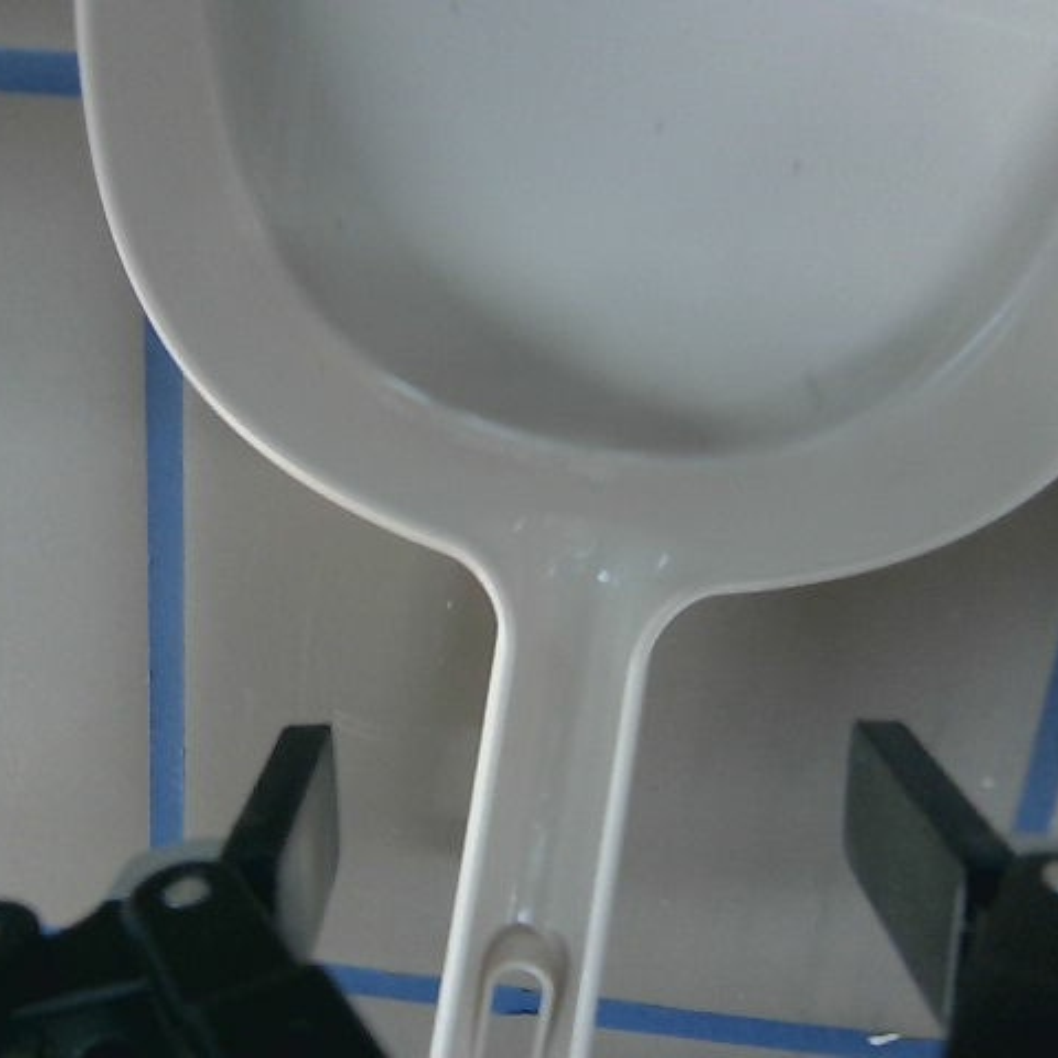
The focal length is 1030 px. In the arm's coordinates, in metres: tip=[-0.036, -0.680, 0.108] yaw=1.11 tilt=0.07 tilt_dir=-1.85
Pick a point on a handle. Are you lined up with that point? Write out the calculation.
Handle: pixel (580, 618)
Spot straight below the gripper: (598, 651)
Gap right in the picture: about -0.003 m
Gap up in the picture: about 0.006 m
Picture right, in the arm's axes = (cos(yaw), sin(yaw)) = (cos(1.11), sin(1.11)) = (0.445, 0.896)
Picture up, in the arm's axes = (-sin(yaw), cos(yaw)) = (-0.896, 0.445)
Move = gap right * picture right + gap up * picture up = -0.003 * (0.445, 0.896) + 0.006 * (-0.896, 0.445) = (-0.007, 0.000) m
Goal = tip + move = (-0.036, -0.680) + (-0.007, 0.000) = (-0.043, -0.680) m
Length of the move = sqrt((-0.007)^2 + 0.000^2) = 0.007 m
Lined up (within 0.02 m)? 0.007 < 0.02, so yes
